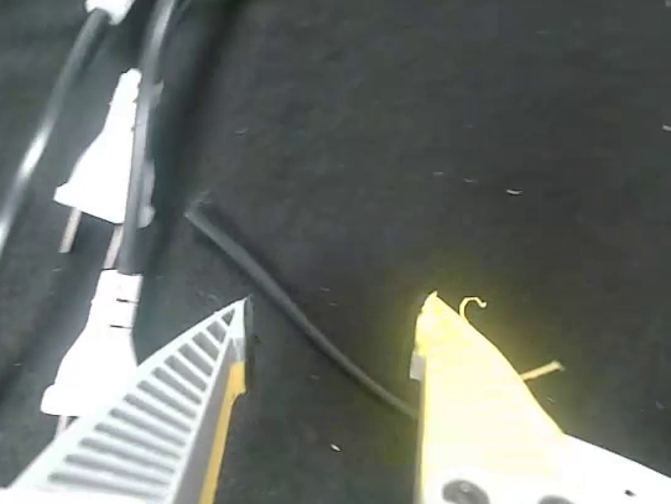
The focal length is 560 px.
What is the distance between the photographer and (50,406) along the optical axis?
5.72 inches

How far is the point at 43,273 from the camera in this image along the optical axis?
15.9 centimetres

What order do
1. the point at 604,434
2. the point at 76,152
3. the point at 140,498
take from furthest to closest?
the point at 604,434 > the point at 76,152 > the point at 140,498

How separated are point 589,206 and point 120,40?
0.522 ft

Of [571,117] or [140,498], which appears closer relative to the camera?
[140,498]

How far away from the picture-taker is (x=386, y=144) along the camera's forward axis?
0.18 m

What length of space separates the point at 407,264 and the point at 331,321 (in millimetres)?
30

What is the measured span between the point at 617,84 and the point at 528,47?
0.112 feet

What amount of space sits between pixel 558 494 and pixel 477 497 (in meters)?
0.01

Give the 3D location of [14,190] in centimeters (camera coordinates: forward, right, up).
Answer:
(14.1, -8.2, 1.6)

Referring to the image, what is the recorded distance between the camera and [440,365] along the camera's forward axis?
10.0cm

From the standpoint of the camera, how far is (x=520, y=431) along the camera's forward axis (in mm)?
87

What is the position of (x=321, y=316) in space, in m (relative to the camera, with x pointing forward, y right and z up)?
(0.174, -0.004, -0.020)

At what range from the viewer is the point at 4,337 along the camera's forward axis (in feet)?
0.51

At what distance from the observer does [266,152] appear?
0.568 ft

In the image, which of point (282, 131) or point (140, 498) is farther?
point (282, 131)

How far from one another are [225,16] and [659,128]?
5.93 inches

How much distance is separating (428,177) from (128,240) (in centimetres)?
9.5

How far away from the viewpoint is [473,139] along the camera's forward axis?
186mm

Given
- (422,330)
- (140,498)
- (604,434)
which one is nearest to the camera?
(140,498)

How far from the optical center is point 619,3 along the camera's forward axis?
0.20 m

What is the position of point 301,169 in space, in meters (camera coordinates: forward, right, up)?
(0.175, -0.011, 0.026)
